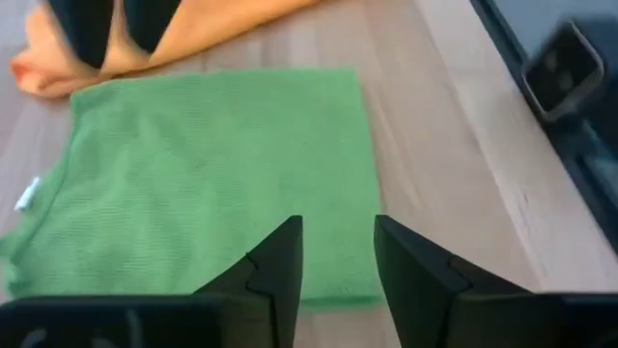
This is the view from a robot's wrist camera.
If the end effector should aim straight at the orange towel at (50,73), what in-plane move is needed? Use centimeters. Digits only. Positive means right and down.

[-21.0, -4.9]

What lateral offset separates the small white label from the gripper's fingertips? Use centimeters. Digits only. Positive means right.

-19.6

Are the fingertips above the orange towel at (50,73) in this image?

no

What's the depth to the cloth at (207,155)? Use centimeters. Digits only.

21.0

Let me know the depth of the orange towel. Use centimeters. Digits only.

23.6

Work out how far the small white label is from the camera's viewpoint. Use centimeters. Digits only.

19.8

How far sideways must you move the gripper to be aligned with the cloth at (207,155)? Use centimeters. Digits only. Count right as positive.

-8.1

